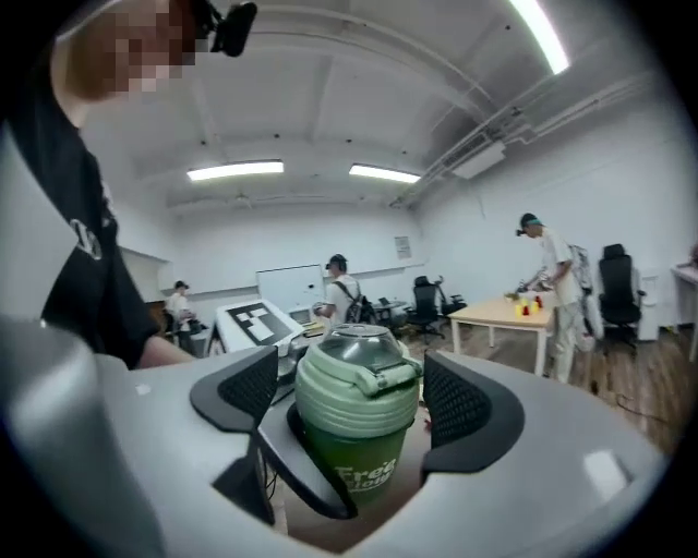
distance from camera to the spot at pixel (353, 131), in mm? roughly 2045 mm
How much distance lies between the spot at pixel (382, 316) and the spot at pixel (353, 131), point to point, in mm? roughly 3420 mm
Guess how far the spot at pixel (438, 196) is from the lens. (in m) roughly 3.465 m
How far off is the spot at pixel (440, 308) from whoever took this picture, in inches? roughly 133.1 in
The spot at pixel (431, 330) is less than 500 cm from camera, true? yes
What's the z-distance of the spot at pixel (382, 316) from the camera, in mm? roughly 3375 mm
